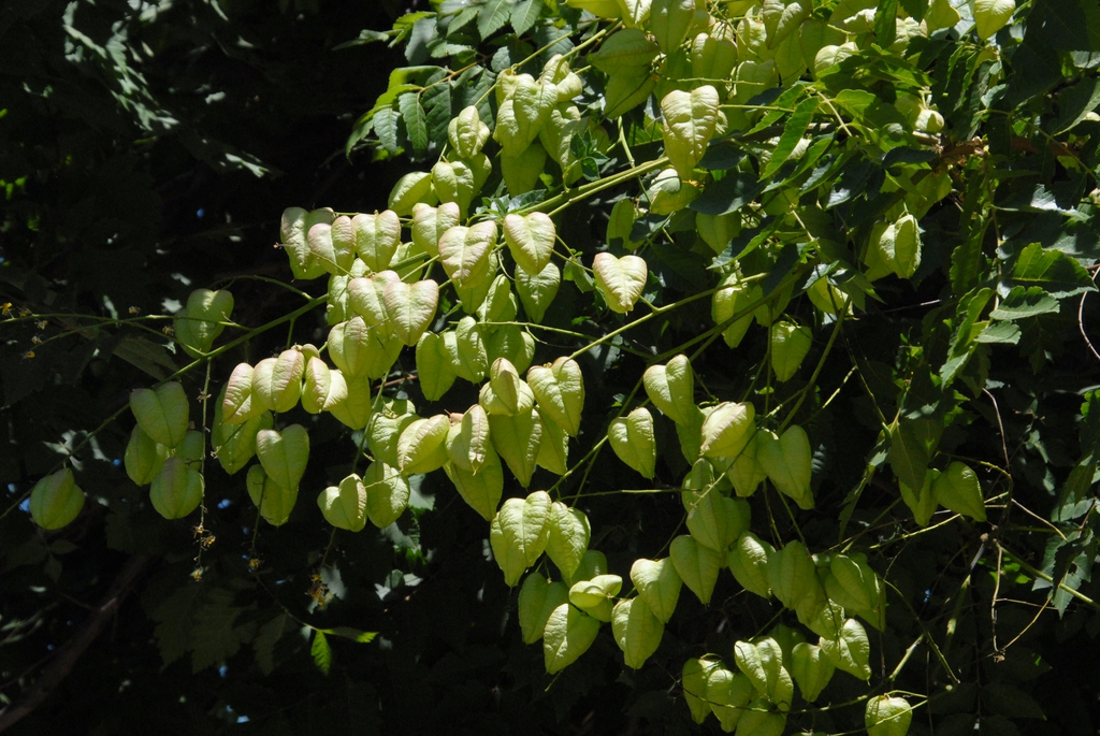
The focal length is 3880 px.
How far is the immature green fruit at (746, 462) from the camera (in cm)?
258.0
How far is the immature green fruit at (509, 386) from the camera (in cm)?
257.0
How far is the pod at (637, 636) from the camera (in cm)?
260.0
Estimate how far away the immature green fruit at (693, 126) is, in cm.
254.0
